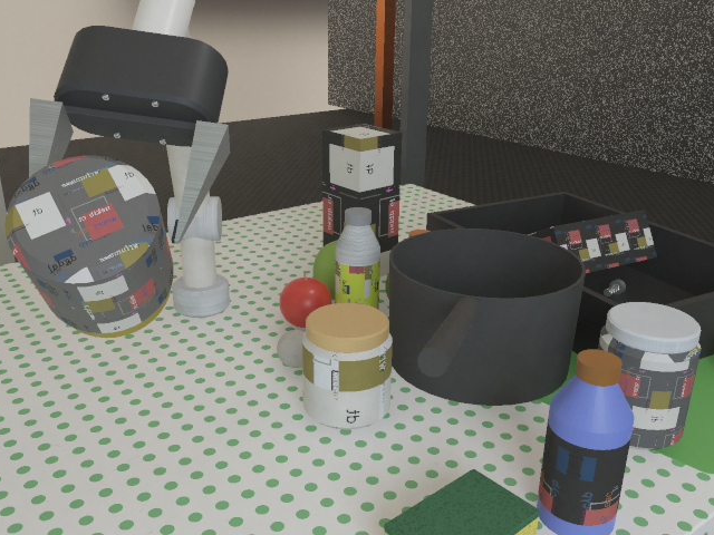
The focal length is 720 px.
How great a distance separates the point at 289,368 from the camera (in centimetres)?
76.2

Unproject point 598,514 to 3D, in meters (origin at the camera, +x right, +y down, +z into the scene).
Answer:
(0.176, 0.180, 0.523)

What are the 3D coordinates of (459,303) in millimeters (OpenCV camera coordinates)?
(91, 32, 637)

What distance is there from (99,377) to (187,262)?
0.590 ft

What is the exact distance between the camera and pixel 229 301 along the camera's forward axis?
897mm

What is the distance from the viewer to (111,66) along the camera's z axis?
50.1 centimetres

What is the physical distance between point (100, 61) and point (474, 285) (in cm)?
50.8

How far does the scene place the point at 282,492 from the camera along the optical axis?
0.578 meters

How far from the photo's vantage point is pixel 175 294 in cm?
86.9

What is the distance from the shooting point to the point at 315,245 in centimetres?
111.1

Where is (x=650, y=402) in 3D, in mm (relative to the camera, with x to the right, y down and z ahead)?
(250, 115, 612)

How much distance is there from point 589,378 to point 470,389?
0.675ft

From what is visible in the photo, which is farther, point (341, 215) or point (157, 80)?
point (341, 215)

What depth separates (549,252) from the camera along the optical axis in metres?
0.799

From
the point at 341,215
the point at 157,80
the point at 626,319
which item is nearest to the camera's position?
the point at 157,80

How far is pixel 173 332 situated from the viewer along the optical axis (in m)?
0.834

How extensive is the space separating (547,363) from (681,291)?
362 mm

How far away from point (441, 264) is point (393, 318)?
13.1 cm

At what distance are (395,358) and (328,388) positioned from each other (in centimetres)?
13.1

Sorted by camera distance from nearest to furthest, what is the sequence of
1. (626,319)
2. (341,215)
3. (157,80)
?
(157,80) < (626,319) < (341,215)

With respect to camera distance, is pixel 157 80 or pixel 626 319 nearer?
pixel 157 80

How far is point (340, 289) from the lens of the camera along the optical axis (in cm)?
82.8
